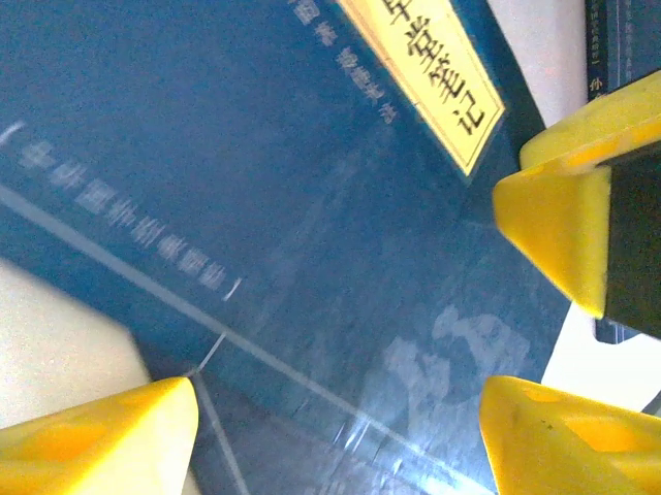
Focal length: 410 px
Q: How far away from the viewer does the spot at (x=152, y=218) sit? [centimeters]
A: Depth: 8.8 centimeters.
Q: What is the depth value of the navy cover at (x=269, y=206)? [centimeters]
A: Roughly 10.1 centimeters.
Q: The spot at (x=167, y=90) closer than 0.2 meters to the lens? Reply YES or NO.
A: YES
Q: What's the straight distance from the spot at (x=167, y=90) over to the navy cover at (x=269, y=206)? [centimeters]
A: About 3.4 centimeters apart.
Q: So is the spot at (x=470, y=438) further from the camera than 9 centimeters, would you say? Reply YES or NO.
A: YES
